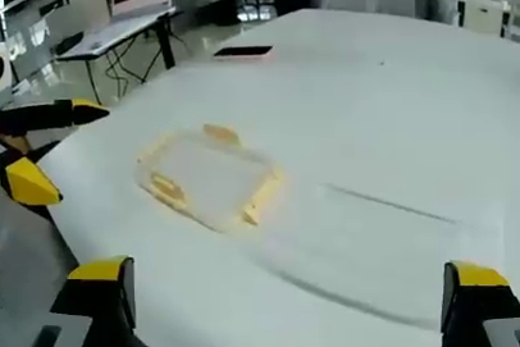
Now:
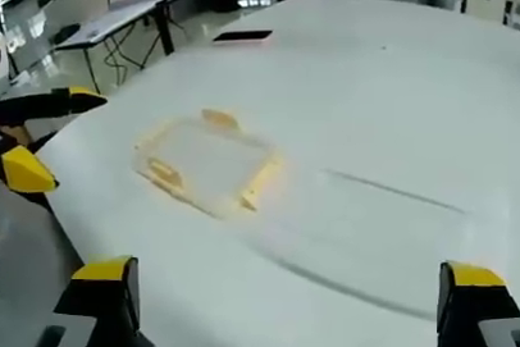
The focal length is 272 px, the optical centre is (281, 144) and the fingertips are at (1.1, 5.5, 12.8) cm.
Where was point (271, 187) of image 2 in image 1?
[271, 201]
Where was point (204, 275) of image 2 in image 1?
[205, 288]
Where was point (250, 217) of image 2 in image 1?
[251, 231]
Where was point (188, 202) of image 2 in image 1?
[190, 216]
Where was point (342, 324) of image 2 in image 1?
[345, 336]
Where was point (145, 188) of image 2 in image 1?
[147, 202]
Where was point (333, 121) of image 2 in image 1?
[332, 136]
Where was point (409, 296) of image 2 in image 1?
[411, 306]
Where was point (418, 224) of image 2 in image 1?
[417, 236]
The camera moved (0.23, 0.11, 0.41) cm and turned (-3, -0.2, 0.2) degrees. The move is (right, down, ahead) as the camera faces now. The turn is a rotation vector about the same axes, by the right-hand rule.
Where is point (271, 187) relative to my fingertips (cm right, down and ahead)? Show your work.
Match in image 1: (271, 201)
Lens distortion: small
With the camera's turn undone = (271, 201) rotated by (3, 0.2, -0.2) degrees = (272, 186)
Disparity in x = 272 - 271 = 1 px, too small to triangulate
Estimated depth ~ 26.9 cm
Right of the camera = (x - centre x) * depth / focal length = (271 - 281) * 26.9 / 272 = -1.0 cm
Down from the camera = (y - centre y) * depth / focal length = (187 - 144) * 26.9 / 272 = 4.3 cm
Offset = (right, down, depth) - fingertips = (-1.0, 4.3, 26.9) - (1.1, 5.5, 12.8) = (-2.1, -1.2, 14.1) cm
Would closing now pinch that exact spot? no
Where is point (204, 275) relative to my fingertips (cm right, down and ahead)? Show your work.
Match in image 1: (205, 288)
Lens distortion: too large to triangulate
Estimated depth ~ 20.1 cm
Right of the camera ~ -6.4 cm
Down from the camera ~ 10.9 cm
Offset = (right, down, depth) - fingertips = (-6.4, 10.9, 20.1) - (1.1, 5.5, 12.8) = (-7.5, 5.4, 7.3) cm
Would closing now pinch that exact spot? no
